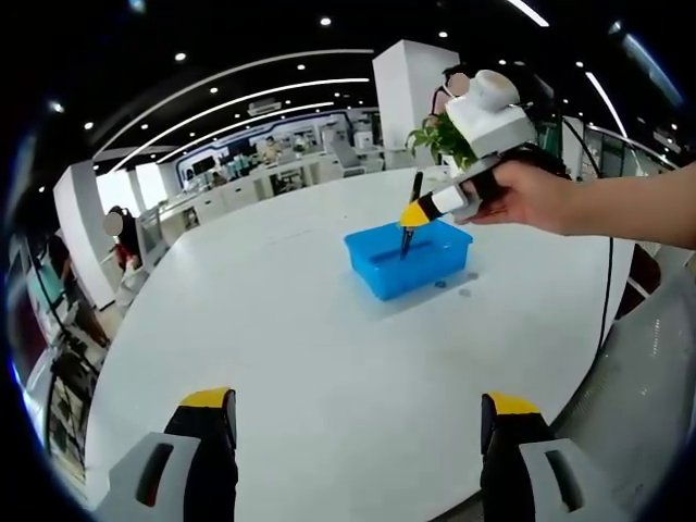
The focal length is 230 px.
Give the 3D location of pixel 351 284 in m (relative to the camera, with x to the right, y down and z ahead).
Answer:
(-0.010, 0.006, 0.344)

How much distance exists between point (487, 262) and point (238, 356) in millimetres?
399

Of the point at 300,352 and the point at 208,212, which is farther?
the point at 208,212

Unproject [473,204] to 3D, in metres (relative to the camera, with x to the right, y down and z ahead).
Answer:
(0.108, -0.071, 0.188)

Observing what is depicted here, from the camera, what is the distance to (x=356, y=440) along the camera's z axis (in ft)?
0.530

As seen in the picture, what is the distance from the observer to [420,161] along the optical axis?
252.6 centimetres

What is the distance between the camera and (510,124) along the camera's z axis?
118 mm

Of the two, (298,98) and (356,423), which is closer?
(356,423)

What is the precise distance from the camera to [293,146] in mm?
4405

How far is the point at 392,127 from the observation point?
2.754 metres

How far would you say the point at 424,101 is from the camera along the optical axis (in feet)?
7.132

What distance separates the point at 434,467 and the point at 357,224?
49.1 cm

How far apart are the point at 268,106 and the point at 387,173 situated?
4765 mm

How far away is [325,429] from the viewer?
0.173 m

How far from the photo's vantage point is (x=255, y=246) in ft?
1.720

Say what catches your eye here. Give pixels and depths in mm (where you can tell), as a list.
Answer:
- white table [303,359]: 241 mm
- blue container [409,258]
- potted plant [442,138]: 586 mm

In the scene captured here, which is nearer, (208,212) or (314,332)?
(314,332)

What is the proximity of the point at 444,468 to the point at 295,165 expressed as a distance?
2.961 metres
